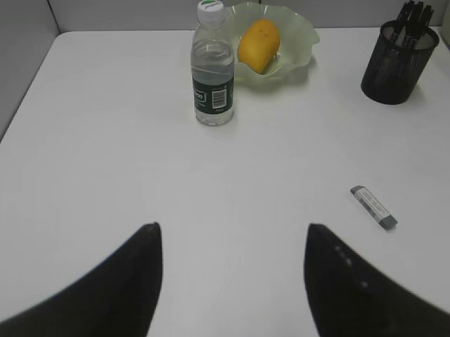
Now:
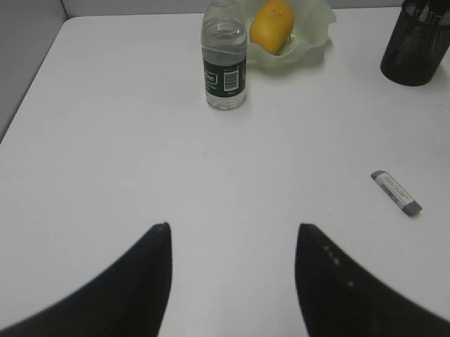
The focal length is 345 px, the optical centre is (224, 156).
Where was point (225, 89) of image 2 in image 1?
[213, 106]
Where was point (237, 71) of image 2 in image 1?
[225, 90]
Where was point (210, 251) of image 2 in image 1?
[198, 264]
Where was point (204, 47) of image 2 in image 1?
[193, 67]
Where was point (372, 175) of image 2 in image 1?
[351, 190]
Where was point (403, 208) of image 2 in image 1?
[380, 222]
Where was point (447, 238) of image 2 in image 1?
[421, 250]
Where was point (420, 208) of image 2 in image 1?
[396, 221]
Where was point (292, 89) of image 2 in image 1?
[277, 106]
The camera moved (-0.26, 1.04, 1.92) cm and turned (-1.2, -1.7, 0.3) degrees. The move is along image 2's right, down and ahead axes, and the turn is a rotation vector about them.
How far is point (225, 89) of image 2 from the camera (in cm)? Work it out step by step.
Same point in image 1: (213, 106)
Lens distortion: small
Corrected for the turn = (213, 106) rotated by (1.2, 1.7, -0.3) degrees = (223, 99)
Disparity in y = 99 - 89 = 10 px
Pixels from centre = 99 - 156 = -57 px
Depth = (focal length * move down - pixels from centre * move ahead) / disparity = (345 * 1.04 - (-57) * 1.92) / 10 = (358.8 - (-109.44)) / 10 = 468.24 / 10 = 46.8 cm
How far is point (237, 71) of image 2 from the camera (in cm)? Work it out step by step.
Same point in image 1: (225, 90)
Lens distortion: small
Corrected for the turn = (225, 90) rotated by (1.2, 1.7, -0.3) degrees = (235, 82)
Disparity in y = 82 - 71 = 11 px
Pixels from centre = 82 - 156 = -74 px
Depth = (focal length * move down - pixels from centre * move ahead) / disparity = (345 * 1.04 - (-74) * 1.92) / 11 = (358.8 - (-142.08)) / 11 = 500.88 / 11 = 45.5 cm
